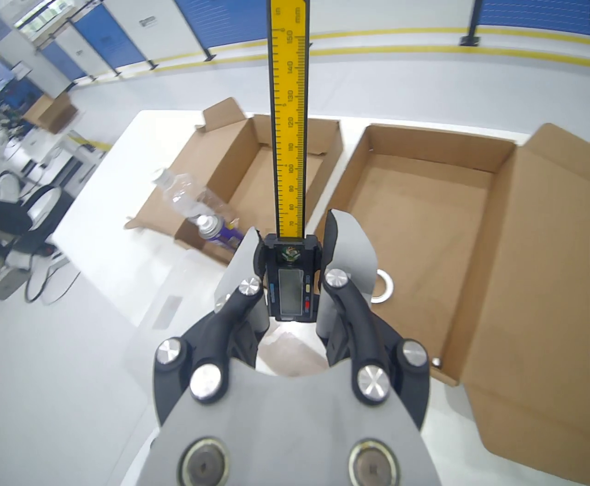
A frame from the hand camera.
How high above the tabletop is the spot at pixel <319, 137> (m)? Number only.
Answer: 0.046
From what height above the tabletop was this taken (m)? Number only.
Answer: 0.354
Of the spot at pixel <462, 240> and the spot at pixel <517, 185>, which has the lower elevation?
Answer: spot at pixel <462, 240>
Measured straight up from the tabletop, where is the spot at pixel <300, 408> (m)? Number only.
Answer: 0.290
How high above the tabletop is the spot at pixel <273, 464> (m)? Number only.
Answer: 0.298
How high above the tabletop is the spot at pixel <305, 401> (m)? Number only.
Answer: 0.289
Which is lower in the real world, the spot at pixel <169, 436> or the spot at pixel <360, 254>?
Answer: spot at pixel <360, 254>
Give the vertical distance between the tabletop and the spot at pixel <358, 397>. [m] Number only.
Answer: 0.285
